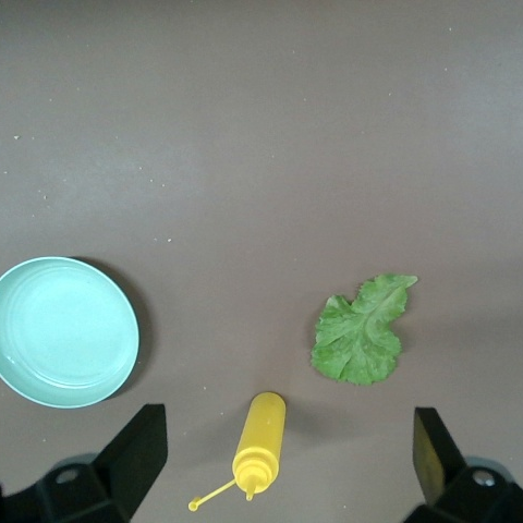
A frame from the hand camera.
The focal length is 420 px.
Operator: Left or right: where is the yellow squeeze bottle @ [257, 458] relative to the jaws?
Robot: left
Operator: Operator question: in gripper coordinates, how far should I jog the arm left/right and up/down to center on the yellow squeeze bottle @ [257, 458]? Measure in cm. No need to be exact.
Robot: 5 to the left, 17 down
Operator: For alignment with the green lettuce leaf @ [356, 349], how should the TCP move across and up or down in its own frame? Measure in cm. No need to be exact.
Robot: 6 to the right, 10 down
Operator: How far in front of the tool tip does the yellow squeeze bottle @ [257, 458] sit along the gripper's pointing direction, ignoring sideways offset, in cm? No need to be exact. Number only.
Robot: 24
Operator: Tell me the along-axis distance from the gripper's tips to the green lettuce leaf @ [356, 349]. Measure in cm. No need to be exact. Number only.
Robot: 37
